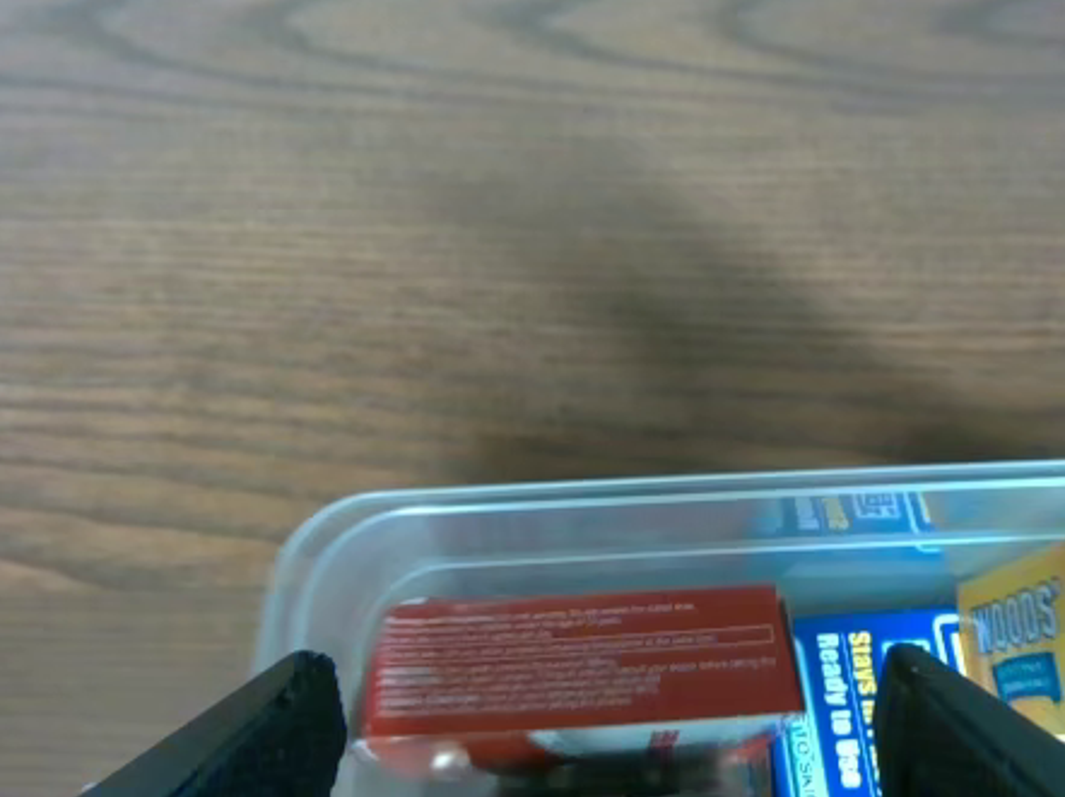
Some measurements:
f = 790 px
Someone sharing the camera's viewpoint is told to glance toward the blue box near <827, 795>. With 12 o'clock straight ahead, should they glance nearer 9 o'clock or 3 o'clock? 3 o'clock
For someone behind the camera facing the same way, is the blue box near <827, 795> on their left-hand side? no
